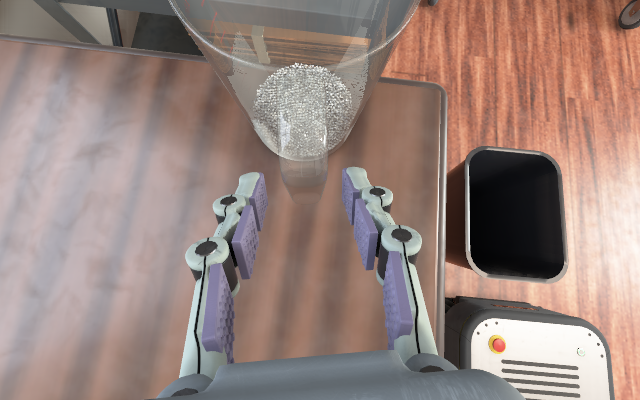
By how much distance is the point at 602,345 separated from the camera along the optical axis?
690mm

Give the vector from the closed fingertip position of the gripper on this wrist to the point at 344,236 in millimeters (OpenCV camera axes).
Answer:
(31, 33, 98)

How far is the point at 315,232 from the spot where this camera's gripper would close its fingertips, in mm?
102

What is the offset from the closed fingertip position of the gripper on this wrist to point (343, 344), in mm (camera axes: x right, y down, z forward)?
(29, 126, 82)

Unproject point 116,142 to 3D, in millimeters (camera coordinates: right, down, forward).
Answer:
(-196, -55, 244)

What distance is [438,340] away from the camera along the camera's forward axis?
8.90 inches

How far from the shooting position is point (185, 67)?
0.854ft

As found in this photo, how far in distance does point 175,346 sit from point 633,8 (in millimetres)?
1979

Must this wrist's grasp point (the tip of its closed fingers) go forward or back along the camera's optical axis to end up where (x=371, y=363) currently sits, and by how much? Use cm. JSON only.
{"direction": "back", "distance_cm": 8.9}

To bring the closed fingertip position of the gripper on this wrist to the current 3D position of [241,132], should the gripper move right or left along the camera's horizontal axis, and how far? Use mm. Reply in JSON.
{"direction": "left", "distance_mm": 69}

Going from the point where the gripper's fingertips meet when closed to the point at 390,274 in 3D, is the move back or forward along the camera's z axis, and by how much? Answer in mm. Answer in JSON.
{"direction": "back", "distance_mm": 55}

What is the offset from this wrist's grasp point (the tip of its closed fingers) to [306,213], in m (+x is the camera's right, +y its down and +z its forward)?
(-0.004, 0.012, 0.100)

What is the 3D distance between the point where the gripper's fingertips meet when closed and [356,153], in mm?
130

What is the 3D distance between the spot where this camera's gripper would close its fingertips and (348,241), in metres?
0.110

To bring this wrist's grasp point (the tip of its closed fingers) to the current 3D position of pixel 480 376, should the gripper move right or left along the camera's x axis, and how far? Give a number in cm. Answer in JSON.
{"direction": "right", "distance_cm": 3.7}

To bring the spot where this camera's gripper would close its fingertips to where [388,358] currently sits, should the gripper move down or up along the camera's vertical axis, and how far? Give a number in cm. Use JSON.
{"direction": "down", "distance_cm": 3.1}

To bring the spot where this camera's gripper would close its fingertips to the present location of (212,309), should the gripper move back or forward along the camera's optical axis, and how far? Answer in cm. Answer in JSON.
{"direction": "back", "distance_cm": 6.7}

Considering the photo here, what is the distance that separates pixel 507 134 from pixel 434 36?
53.1 centimetres

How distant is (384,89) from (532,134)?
1.154 meters

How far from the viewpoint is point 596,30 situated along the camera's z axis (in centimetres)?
115.9
